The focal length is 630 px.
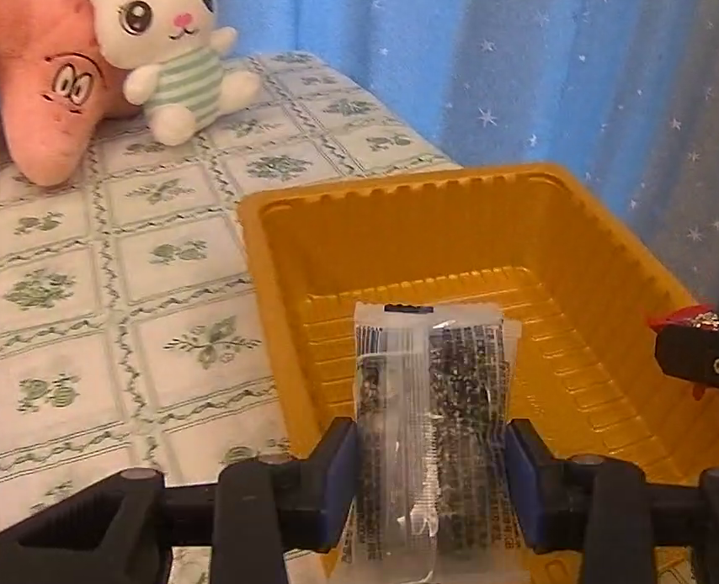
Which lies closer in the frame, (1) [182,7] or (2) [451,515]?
(2) [451,515]

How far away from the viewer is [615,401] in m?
0.326

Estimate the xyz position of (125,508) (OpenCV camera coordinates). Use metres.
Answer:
(-0.035, 0.032, 0.085)

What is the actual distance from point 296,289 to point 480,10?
1.983 feet

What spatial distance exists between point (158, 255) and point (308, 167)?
0.156 m

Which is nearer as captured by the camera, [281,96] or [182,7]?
[182,7]

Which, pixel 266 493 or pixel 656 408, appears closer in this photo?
pixel 266 493

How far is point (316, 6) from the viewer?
2.474ft

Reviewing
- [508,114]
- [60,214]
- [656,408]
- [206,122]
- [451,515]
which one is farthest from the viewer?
[508,114]

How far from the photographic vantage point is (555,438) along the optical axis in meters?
0.309

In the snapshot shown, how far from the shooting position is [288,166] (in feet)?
1.664

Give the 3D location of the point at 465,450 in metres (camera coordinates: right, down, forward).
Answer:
(0.025, 0.038, 0.146)

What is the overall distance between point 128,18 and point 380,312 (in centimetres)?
42.0

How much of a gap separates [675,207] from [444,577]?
3.616ft

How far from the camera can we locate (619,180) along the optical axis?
3.472ft

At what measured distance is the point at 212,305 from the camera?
0.378m

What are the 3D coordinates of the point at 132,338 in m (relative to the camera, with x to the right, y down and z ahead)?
(-0.134, 0.027, 0.354)

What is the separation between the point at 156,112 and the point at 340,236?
9.58 inches

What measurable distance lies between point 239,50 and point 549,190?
482mm

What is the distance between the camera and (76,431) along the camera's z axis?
11.83 inches

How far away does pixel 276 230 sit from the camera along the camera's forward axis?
0.359 metres

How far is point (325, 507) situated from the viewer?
0.102m

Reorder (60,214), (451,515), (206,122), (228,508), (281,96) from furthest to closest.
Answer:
(281,96) → (206,122) → (60,214) → (451,515) → (228,508)
